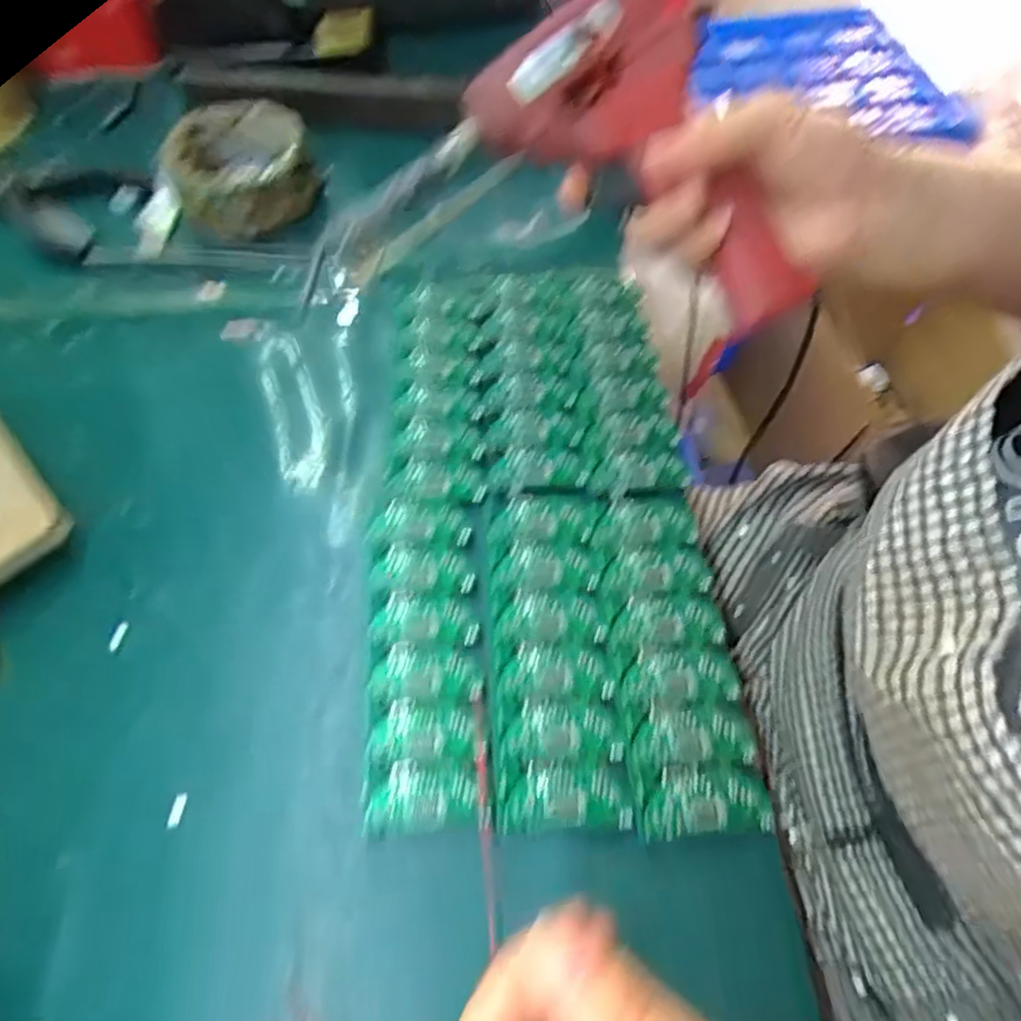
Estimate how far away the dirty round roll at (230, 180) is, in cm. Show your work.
Edges: (158, 173), (320, 173)
Real span ≈ 10.4 cm
Span in the image = 320 - 158 = 162 px
Focal length ≈ 670 px
Distance = focal length · real span / span in the image = 670 · 10.4 / 162 = 43.0 cm
